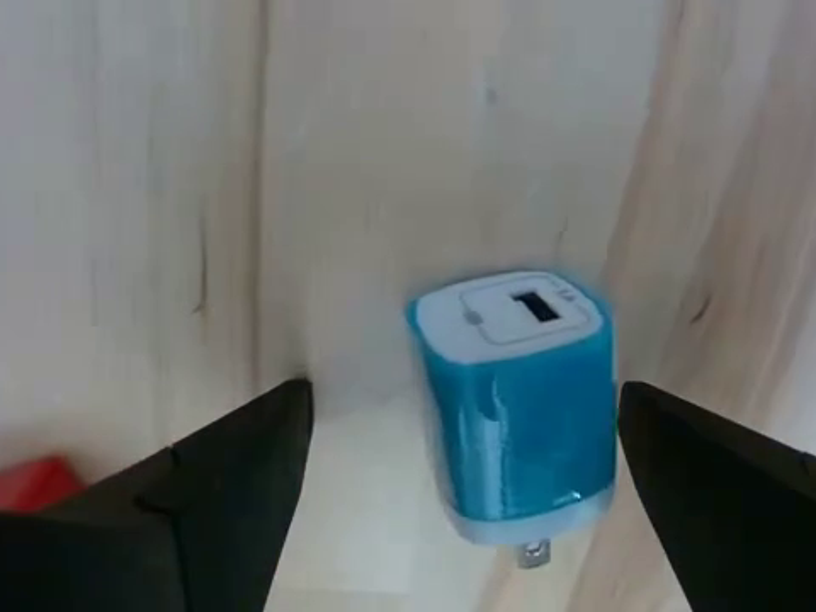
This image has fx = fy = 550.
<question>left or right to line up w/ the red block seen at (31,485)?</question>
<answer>Left</answer>
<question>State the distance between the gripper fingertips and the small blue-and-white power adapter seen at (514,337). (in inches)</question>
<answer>~1.2 inches</answer>
